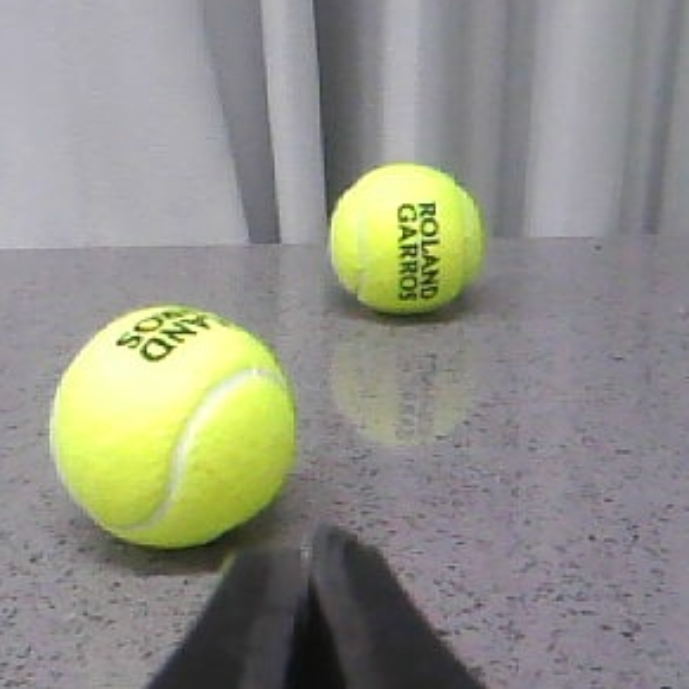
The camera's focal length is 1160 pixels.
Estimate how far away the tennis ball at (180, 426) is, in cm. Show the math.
True size ≈ 6.8 cm
Edges: (50, 426), (294, 426)
Apparent size = 294 - 50 = 244 px
Distance = focal length × true size / apparent size = 1160 × 6.8 / 244 = 32.3 cm
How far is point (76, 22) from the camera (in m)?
0.617
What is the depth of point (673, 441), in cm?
39.4
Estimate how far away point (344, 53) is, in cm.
64.1
